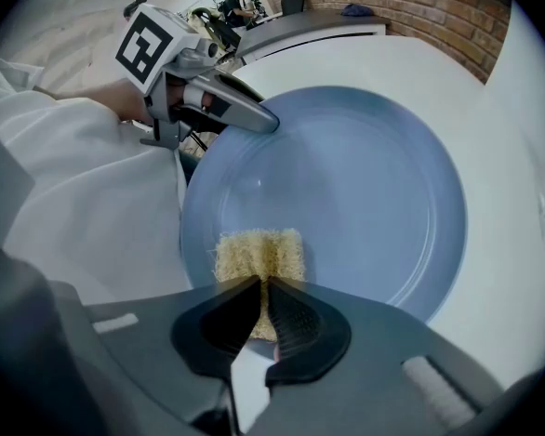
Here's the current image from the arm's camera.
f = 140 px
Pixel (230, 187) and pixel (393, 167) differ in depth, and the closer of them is pixel (393, 167).
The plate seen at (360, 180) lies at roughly 11.4 cm from the camera.
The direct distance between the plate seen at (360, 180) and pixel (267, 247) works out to 10.5 cm.
